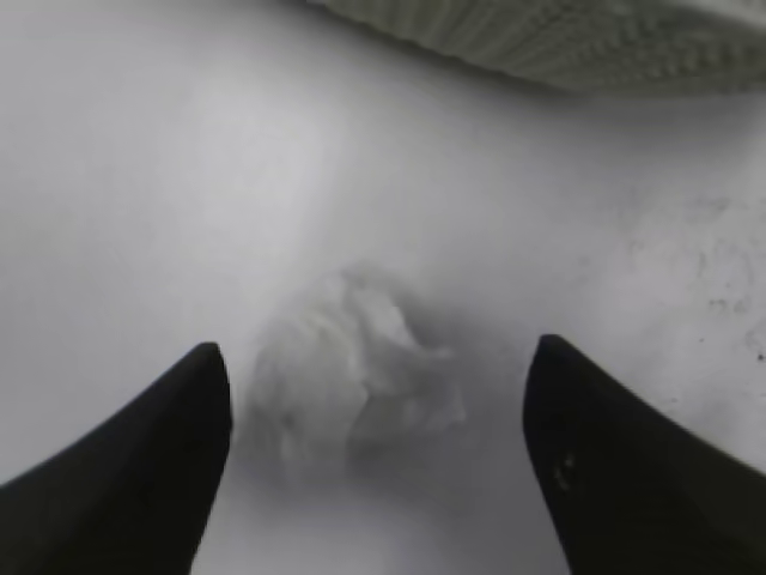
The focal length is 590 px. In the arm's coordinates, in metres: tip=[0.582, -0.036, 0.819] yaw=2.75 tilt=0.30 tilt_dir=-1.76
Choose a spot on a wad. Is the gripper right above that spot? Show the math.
Wad: pixel (356, 365)
Spot straight below the gripper: (387, 331)
Offset right in the picture ≈ -0.010 m
Offset up in the picture ≈ -0.011 m
Picture right, in the arm's axes = (cos(yaw), sin(yaw)) = (cos(2.75), sin(2.75)) = (-0.924, 0.382)
Picture up, in the arm's axes = (-sin(yaw), cos(yaw)) = (-0.382, -0.924)
Move = offset right · picture right + offset up · picture up = -0.010 · (-0.924, 0.382) + (-0.011) · (-0.382, -0.924) = (0.013, 0.006) m
Goal = tip + move = (0.582, -0.036) + (0.013, 0.006) = (0.595, -0.030) m
Length of the move = √(0.013² + 0.006²) = 0.014 m
Lined up (within 0.02 m)? 0.014 < 0.02, so yes
